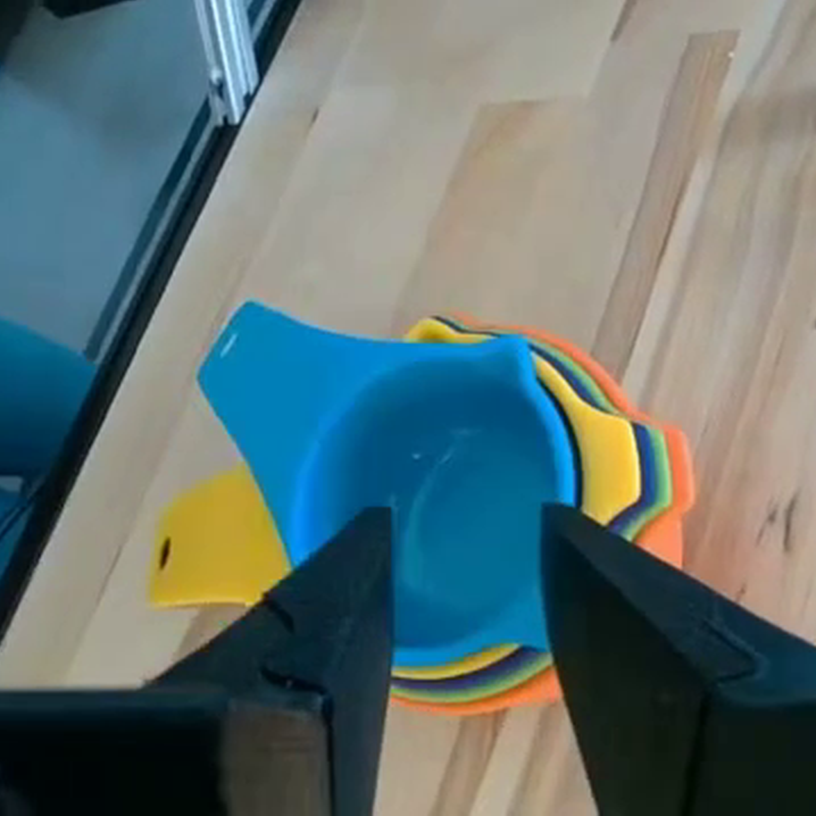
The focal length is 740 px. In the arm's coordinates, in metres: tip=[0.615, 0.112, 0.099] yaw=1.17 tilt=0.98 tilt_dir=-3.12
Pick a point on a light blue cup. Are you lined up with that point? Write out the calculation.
Light blue cup: at (426, 489)
Going straight down, the gripper lands at: (647, 641)
Offset right in the picture ≈ -0.035 m
Offset up in the picture ≈ 0.031 m
Picture right, in the arm's axes = (cos(yaw), sin(yaw)) = (cos(1.17), sin(1.17)) = (0.390, 0.921)
Picture up, in the arm's axes = (-sin(yaw), cos(yaw)) = (-0.921, 0.390)
Move = offset right · picture right + offset up · picture up = -0.035 · (0.390, 0.921) + 0.031 · (-0.921, 0.390) = (-0.042, -0.020) m
Target = tip + move = (0.615, 0.112) + (-0.042, -0.020) = (0.573, 0.092) m
Distance to move = √((-0.042)² + (-0.020)²) = 0.047 m
Lined up (within 0.02 m)? 0.047 ≥ 0.02, so no
